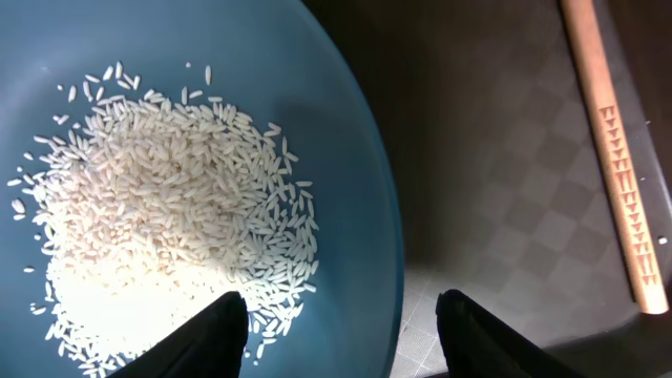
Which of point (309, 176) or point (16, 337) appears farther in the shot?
point (16, 337)

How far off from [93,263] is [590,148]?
0.652 ft

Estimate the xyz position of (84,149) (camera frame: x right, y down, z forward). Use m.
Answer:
(-0.104, -0.017, 0.139)

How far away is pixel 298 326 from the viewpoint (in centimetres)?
13.3

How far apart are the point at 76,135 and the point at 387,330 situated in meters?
0.145

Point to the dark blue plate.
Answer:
(316, 96)

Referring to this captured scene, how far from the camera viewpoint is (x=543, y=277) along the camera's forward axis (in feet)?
0.408

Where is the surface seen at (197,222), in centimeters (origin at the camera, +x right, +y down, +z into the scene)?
(-5.6, 1.3, 13.5)

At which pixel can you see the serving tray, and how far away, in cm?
(494, 179), 12.4 cm

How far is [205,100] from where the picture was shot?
0.434 ft

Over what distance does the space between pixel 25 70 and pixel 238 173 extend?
9.6 centimetres

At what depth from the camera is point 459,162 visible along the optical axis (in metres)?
0.125

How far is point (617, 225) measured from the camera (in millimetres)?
119

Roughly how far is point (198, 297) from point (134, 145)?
0.215 ft

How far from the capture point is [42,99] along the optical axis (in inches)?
5.49

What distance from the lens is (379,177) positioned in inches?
3.29

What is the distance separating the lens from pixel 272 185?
13.1cm

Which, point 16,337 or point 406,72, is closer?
point 406,72
